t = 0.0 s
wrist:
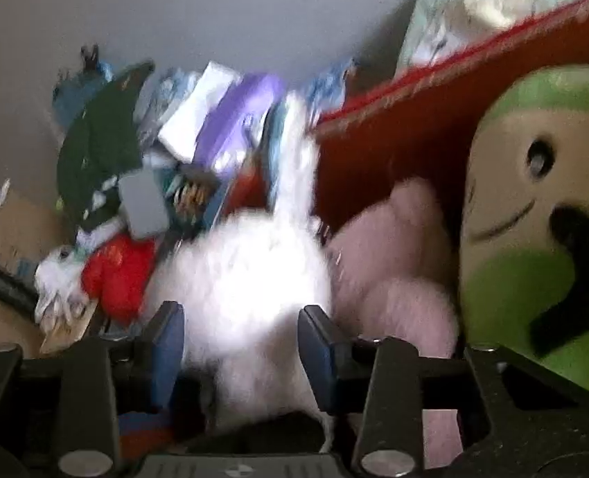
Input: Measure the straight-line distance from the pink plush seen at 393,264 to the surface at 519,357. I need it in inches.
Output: 4.1
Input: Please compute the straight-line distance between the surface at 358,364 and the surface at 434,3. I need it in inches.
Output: 19.9
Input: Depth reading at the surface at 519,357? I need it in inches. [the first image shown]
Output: 3.3
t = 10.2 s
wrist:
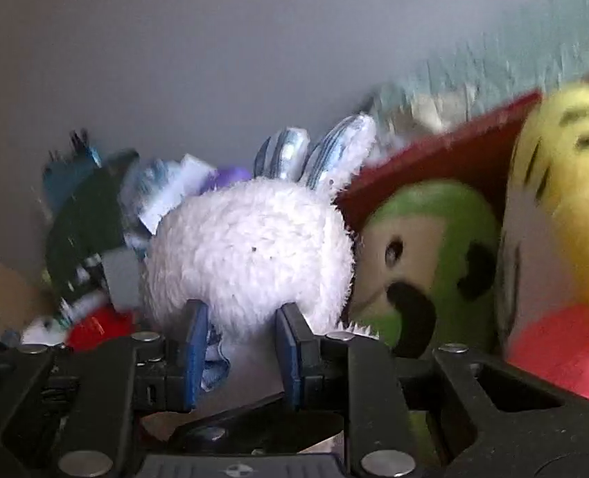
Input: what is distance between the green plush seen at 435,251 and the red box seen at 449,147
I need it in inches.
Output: 2.1
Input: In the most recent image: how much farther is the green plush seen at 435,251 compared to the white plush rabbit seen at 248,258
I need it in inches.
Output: 2.2
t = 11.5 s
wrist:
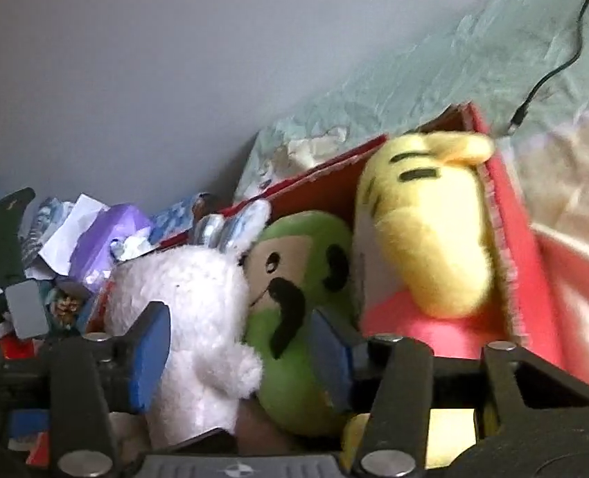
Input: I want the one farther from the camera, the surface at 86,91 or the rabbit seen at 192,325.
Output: surface at 86,91
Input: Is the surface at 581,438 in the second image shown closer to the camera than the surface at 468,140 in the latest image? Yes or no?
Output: Yes
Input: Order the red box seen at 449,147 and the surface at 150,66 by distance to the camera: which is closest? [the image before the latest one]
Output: red box seen at 449,147
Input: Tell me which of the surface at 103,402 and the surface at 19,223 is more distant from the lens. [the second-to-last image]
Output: surface at 19,223
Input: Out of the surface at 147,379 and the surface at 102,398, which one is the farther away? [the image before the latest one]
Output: surface at 147,379
